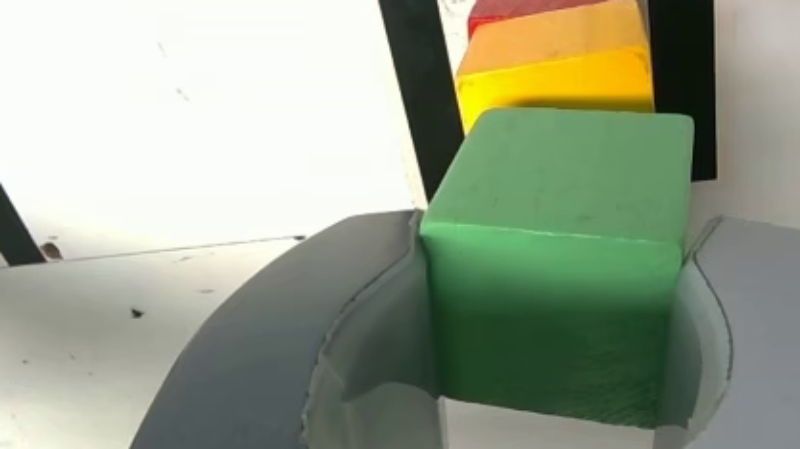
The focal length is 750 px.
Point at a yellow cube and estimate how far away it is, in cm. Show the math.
Position in the image: (582, 56)
Edges: (457, 75), (649, 53)
Apparent span = sqrt((649 - 457)^2 + (75 - 53)^2) = 193 px
Physical span: about 4.0 cm
Depth = focal length * physical span / apparent span = 750 * 4.0 / 193 = 15.5 cm
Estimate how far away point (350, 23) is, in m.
0.24
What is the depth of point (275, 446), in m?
0.08
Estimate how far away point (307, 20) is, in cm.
23.9
